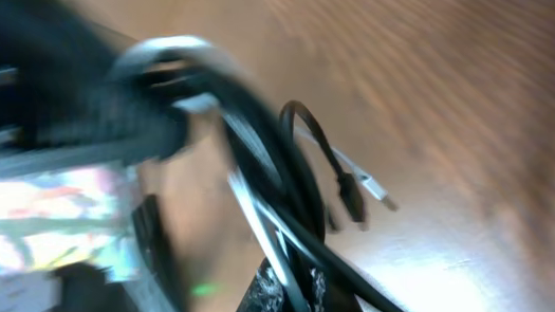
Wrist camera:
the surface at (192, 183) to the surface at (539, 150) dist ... 459mm
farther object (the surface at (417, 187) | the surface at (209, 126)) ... the surface at (209, 126)
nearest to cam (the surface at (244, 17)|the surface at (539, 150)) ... the surface at (539, 150)
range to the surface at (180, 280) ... 521mm
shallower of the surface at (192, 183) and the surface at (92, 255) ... the surface at (192, 183)
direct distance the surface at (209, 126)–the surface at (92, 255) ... 939mm
